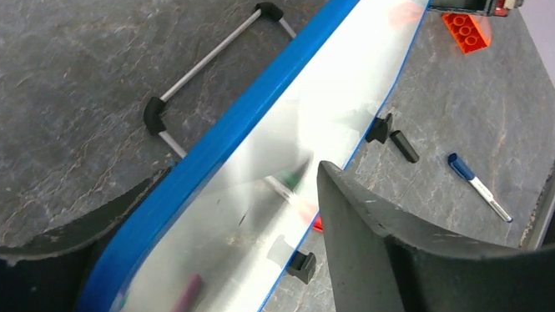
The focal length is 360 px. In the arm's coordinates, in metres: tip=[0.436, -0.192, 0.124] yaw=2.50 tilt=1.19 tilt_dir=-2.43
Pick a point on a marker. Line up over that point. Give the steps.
Marker: at (457, 164)
Where the gripper would land: (170, 189)
Error right in the image ≈ 0.339 m
Error up in the image ≈ 0.040 m
Image right, in the arm's axes = (cos(yaw), sin(yaw)) = (cos(2.50), sin(2.50)) = (-0.801, 0.598)
Image up, in the arm's axes = (-sin(yaw), cos(yaw)) = (-0.598, -0.801)
Move = error right * image right + error up * image up = 0.339 * (-0.801, 0.598) + 0.040 * (-0.598, -0.801) = (-0.295, 0.171) m
Target = tip + move = (0.436, -0.192) + (-0.295, 0.171) = (0.141, -0.021) m
Length of the move = sqrt((-0.295)^2 + 0.171^2) = 0.341 m
Already lined up (within 0.02 m)? 0.341 >= 0.02, so no
